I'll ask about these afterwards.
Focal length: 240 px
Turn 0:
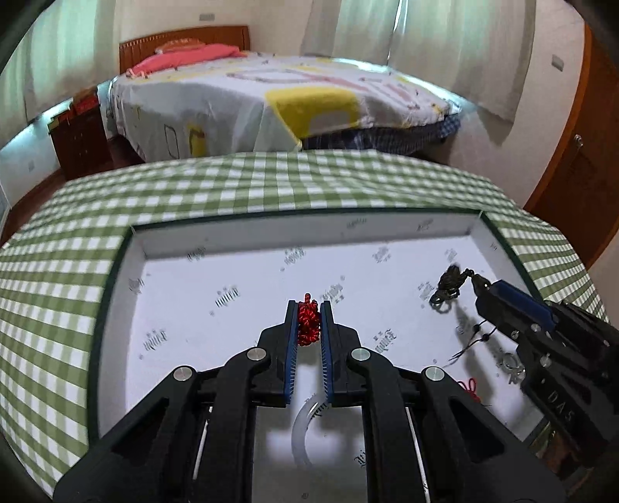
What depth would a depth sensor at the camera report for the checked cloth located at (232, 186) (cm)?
About 24.0 centimeters

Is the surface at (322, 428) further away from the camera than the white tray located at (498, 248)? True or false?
False

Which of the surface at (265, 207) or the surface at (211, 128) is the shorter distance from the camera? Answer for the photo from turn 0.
The surface at (265, 207)

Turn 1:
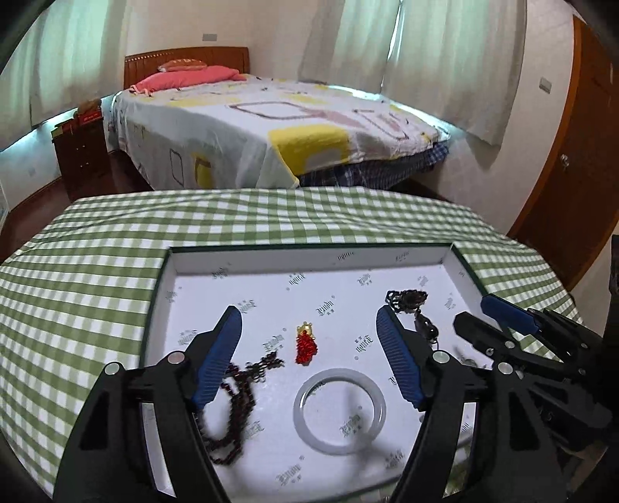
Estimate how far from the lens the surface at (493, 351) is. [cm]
About 10.1 centimeters

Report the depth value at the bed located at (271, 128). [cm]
About 40.8 centimeters

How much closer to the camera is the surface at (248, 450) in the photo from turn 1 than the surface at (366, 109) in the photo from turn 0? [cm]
33.1 centimeters

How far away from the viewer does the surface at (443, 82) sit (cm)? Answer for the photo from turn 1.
About 103.0 centimeters

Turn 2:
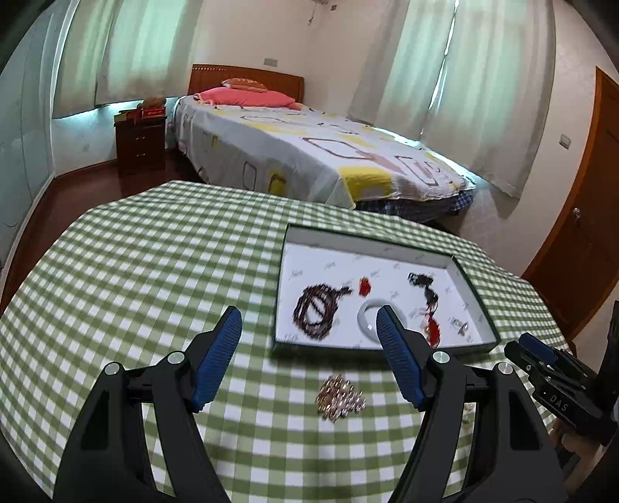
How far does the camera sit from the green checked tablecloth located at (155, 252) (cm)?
About 30.4 centimeters

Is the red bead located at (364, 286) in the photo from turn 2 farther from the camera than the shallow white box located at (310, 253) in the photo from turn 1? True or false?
True

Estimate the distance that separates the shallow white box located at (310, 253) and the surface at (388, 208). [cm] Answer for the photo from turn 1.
About 24.5 centimeters

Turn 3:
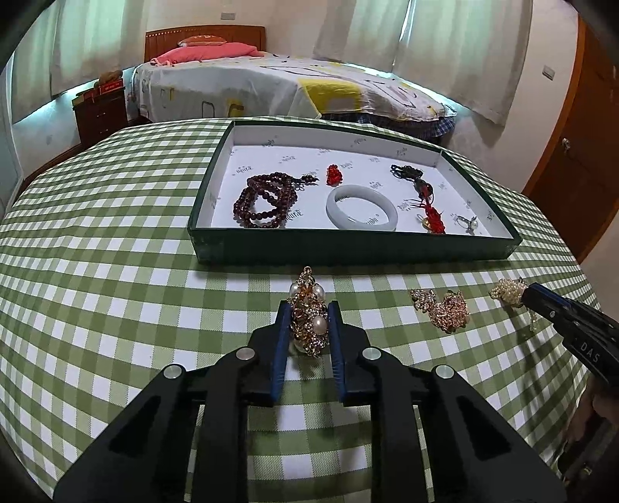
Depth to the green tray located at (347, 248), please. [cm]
About 16.2 centimeters

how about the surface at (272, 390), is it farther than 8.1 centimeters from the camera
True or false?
False

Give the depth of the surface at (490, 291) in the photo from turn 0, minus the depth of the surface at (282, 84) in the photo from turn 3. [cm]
-32.2 centimeters

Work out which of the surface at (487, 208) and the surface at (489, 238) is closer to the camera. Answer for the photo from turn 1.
The surface at (489, 238)

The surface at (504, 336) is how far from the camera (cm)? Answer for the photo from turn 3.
About 14.8 centimeters

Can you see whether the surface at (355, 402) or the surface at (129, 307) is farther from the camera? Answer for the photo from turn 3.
The surface at (129, 307)

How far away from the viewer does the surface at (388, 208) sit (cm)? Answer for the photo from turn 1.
About 41.7 centimeters

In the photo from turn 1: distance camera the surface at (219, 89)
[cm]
About 98.2 centimeters

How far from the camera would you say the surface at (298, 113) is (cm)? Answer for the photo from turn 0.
About 33.5 centimeters

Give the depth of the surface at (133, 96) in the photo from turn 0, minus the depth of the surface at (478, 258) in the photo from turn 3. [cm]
48.5 centimeters

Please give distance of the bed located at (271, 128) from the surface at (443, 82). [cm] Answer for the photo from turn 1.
About 136.4 centimeters

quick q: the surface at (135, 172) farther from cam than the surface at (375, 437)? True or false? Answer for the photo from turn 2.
True

